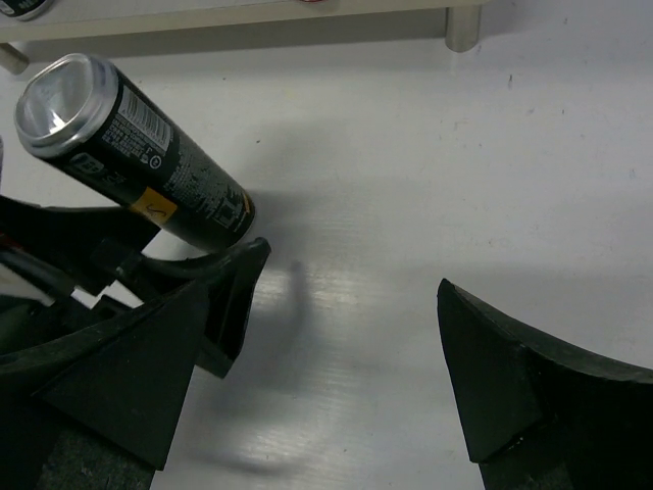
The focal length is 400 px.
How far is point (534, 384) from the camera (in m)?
0.076
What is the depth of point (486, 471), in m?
0.101
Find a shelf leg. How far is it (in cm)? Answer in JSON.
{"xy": [463, 19], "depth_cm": 27.4}
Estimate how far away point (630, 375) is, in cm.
6.3
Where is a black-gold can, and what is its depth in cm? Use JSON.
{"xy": [87, 121], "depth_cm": 17.4}
